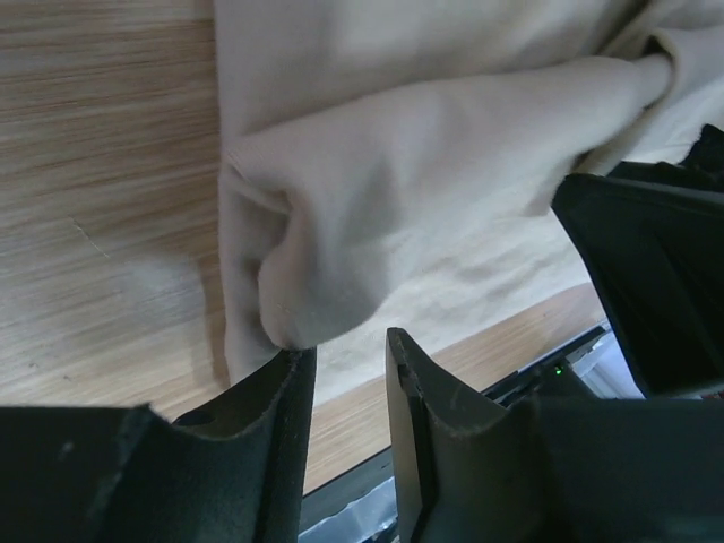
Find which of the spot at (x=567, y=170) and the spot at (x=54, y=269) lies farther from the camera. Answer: the spot at (x=567, y=170)
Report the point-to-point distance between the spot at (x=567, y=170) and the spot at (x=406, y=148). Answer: 83 millimeters
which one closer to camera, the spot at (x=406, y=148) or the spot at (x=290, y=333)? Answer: the spot at (x=406, y=148)
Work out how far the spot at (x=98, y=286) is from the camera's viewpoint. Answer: 105 millimeters
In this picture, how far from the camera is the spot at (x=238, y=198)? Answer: 98 millimeters
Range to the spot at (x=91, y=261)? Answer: 99 millimeters
